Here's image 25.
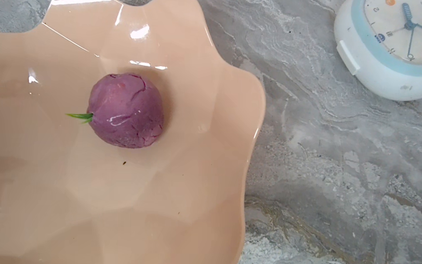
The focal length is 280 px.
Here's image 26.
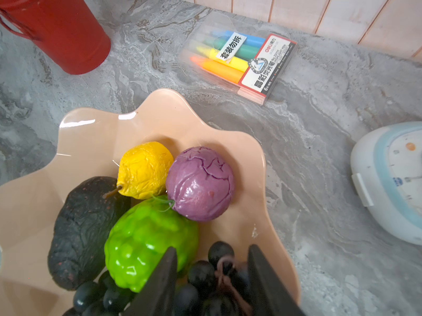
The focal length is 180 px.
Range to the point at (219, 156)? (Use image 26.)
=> 5.7 inches.
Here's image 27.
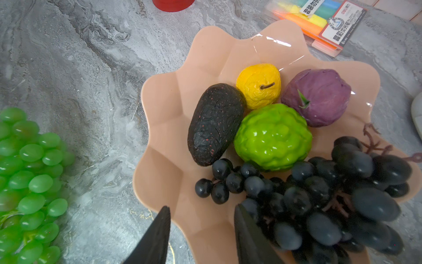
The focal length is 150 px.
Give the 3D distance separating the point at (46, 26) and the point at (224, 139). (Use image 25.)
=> 6.9 inches.
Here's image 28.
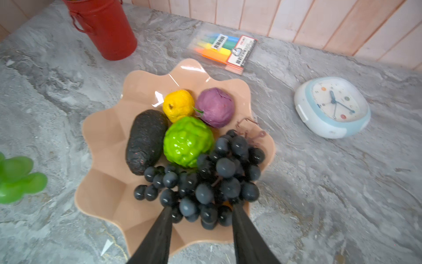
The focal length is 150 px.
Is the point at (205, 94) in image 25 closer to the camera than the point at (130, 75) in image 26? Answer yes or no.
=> Yes.
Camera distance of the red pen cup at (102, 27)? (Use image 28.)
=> 11.4 inches.
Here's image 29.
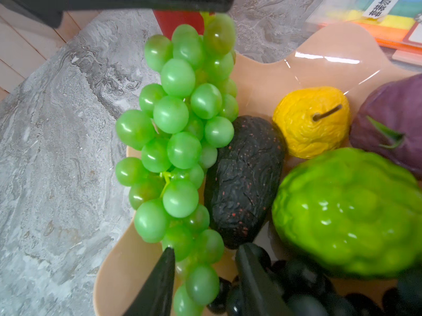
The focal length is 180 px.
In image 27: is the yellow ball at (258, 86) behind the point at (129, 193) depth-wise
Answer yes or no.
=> No.
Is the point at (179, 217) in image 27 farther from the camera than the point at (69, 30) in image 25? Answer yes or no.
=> No.
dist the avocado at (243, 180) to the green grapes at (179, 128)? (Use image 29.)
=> 2.0 inches.
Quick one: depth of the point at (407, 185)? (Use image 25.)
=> 8.7 inches.
